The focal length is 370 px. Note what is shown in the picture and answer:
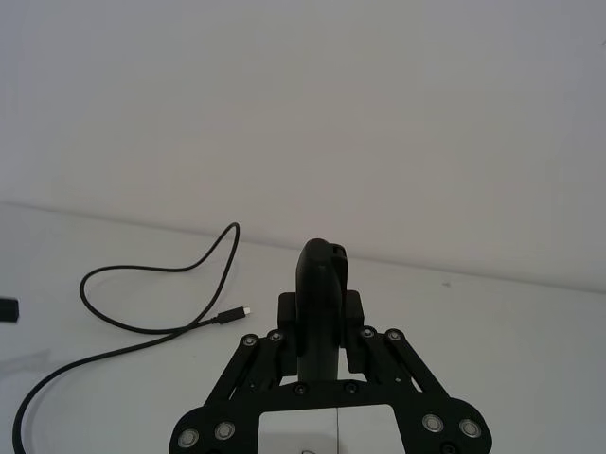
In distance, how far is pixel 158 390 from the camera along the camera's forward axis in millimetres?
311

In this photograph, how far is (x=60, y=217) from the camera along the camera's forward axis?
55.6 cm

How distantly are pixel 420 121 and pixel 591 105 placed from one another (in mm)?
167

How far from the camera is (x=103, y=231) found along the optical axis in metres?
0.528

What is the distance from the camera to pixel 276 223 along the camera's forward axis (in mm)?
525

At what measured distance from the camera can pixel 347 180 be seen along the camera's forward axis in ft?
1.541

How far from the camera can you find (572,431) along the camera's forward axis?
286mm

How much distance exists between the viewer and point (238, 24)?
0.405 m

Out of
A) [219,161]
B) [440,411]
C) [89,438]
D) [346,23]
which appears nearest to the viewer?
[440,411]

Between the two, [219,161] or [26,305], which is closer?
[26,305]

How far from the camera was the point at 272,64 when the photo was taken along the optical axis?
41.7cm

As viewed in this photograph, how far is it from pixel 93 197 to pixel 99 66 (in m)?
0.198

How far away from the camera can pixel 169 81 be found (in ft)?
1.491

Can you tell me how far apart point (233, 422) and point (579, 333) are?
40.8cm

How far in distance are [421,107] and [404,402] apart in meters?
0.369

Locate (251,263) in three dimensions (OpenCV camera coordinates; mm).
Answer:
(-64, 46, 479)

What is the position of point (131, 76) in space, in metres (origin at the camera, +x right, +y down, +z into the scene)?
(-0.212, -0.189, 0.463)

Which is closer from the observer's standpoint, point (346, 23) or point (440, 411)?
point (440, 411)

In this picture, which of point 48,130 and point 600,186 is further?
point 48,130

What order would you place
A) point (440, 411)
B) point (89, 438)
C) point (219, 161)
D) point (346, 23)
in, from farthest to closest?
point (219, 161), point (346, 23), point (89, 438), point (440, 411)

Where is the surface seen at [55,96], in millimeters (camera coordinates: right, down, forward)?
(-332, -176, 499)

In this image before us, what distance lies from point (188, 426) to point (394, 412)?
0.055 meters

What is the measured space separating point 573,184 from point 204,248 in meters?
0.447
